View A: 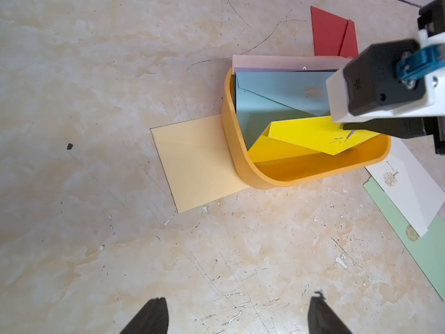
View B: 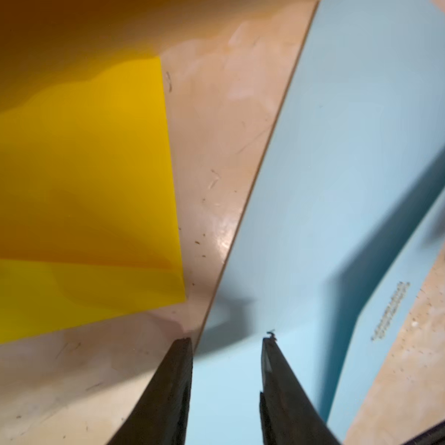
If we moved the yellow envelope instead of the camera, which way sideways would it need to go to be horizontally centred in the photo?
right
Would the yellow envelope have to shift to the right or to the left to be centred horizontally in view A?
left
